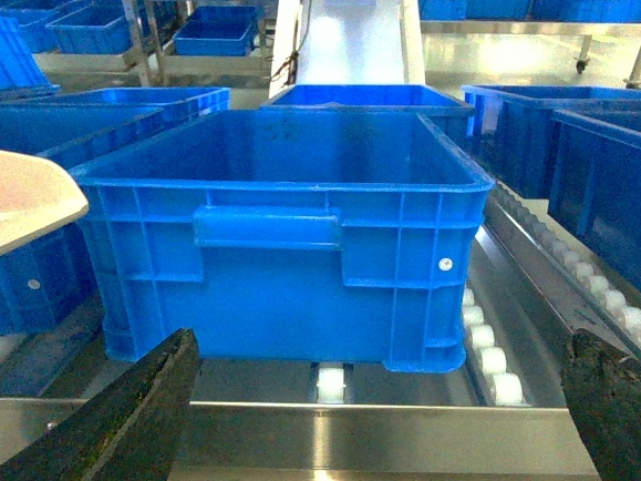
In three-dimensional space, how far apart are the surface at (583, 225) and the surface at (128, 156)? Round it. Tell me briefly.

Approximately 59 cm.

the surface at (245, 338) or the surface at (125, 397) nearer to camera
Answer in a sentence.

The surface at (125, 397) is nearer the lens.

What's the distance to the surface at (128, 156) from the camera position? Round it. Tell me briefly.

Roughly 40 cm from the viewpoint.

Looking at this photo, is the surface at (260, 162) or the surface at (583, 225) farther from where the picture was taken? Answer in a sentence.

The surface at (260, 162) is the farther one.

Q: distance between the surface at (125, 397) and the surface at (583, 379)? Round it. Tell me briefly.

Estimated: 9 cm.

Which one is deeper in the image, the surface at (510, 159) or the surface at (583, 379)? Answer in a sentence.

I think the surface at (510, 159).

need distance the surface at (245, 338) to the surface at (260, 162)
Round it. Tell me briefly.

Around 43 cm, point to point.

